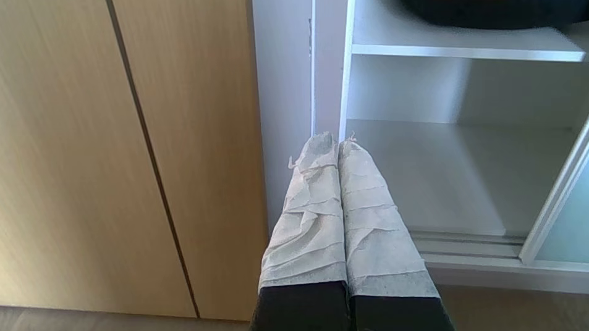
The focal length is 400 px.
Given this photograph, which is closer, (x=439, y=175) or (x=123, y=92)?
(x=123, y=92)

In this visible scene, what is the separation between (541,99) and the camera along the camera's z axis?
127.5 centimetres

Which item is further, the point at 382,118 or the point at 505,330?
the point at 382,118

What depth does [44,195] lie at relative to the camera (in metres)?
0.668

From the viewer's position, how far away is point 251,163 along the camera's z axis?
0.601m

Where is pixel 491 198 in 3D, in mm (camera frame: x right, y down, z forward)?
(528, 89, 1086)

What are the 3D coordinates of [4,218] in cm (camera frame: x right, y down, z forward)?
(-51.5, 9.4, 71.1)

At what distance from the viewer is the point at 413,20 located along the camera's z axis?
829 millimetres

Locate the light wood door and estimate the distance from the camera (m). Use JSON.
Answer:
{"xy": [52, 124], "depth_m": 0.576}

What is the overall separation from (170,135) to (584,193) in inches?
31.28

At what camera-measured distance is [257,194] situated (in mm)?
640

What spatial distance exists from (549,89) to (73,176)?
1.320 m

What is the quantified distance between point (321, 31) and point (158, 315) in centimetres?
69.3

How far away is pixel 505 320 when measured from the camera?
89.5 centimetres

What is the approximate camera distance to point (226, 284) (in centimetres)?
79.4

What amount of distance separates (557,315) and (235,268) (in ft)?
2.406

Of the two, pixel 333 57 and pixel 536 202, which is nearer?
pixel 333 57

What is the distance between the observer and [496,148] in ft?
4.109
